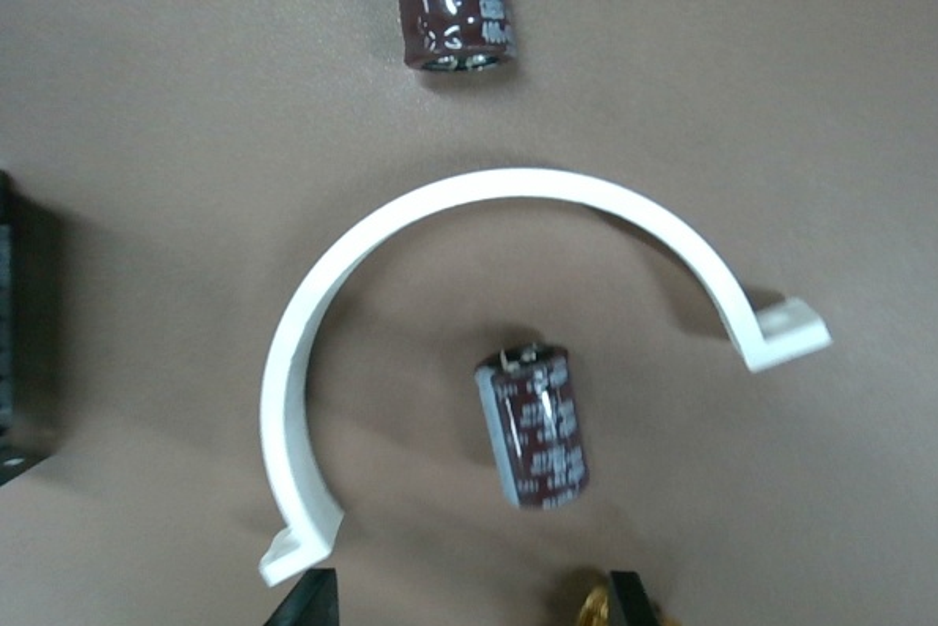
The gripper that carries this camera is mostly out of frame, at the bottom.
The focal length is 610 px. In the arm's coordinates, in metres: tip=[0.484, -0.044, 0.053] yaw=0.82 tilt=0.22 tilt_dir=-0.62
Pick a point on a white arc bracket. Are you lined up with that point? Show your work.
White arc bracket: at (776, 335)
Spot straight below the gripper: (475, 504)
Gap right in the picture ≈ 0.095 m
Gap up in the picture ≈ 0.065 m
Picture right, in the arm's axes = (cos(yaw), sin(yaw)) = (cos(0.82), sin(0.82)) = (0.682, 0.731)
Picture up, in the arm's axes = (-sin(yaw), cos(yaw)) = (-0.731, 0.682)
Move = gap right × picture right + gap up × picture up = 0.095 × (0.682, 0.731) + 0.065 × (-0.731, 0.682) = (0.017, 0.114) m
New position = tip + move = (0.484, -0.044) + (0.017, 0.114) = (0.501, 0.070) m
Length of the move = √(0.017² + 0.114²) = 0.115 m
Lined up (within 0.02 m)? 0.115 ≥ 0.02, so no
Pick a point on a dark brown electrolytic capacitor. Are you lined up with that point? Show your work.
Dark brown electrolytic capacitor: at (450, 35)
Spot straight below the gripper: (475, 504)
Gap right in the picture ≈ 0.000 m
Gap up in the picture ≈ 0.146 m
Picture right, in the arm's axes = (cos(yaw), sin(yaw)) = (cos(0.82), sin(0.82)) = (0.682, 0.731)
Picture up, in the arm's axes = (-sin(yaw), cos(yaw)) = (-0.731, 0.682)
Move = gap right × picture right + gap up × picture up = 0.000 × (0.682, 0.731) + 0.146 × (-0.731, 0.682) = (-0.107, 0.100) m
New position = tip + move = (0.484, -0.044) + (-0.107, 0.100) = (0.377, 0.056) m
Length of the move = √((-0.107)² + 0.100²) = 0.146 m
Lined up (within 0.02 m)? 0.146 ≥ 0.02, so no
